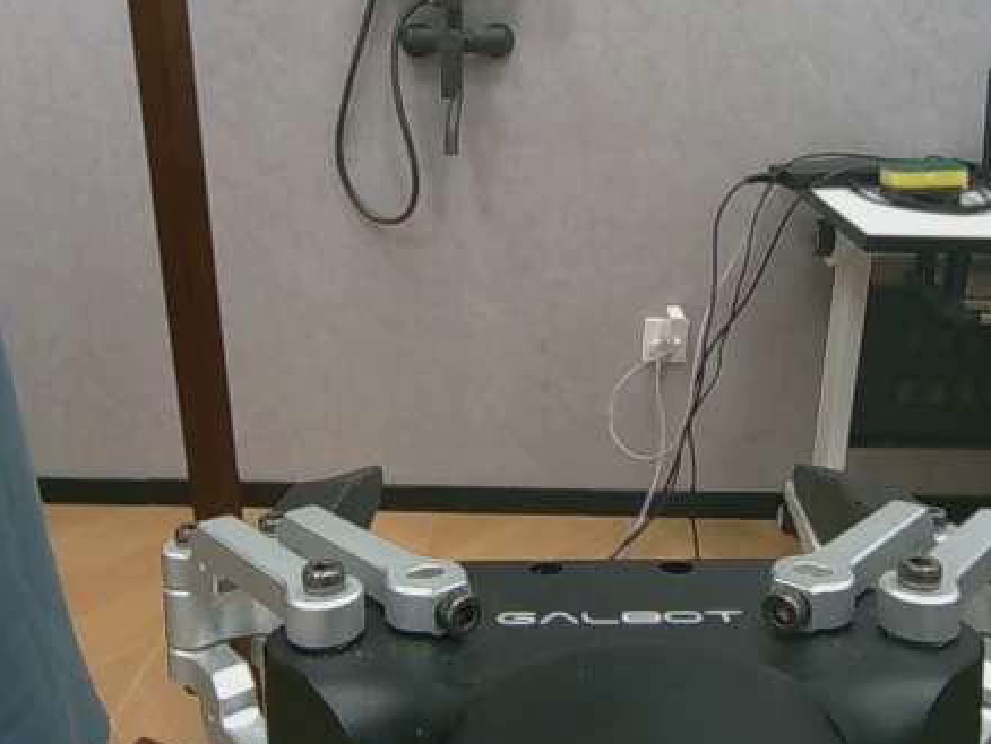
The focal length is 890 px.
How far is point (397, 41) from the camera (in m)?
1.523
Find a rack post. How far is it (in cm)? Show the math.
Pixel: (157, 107)
Edge pixels: (143, 122), (197, 115)
Size in the image = √((197 − 143)² + (122 − 115)²) = 54 px
Actual size ≈ 4.8 cm
Distance = focal length × actual size / size in the image = 890 × 4.8 / 54 = 79.1 cm
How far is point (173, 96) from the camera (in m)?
0.817
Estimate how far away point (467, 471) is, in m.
1.815
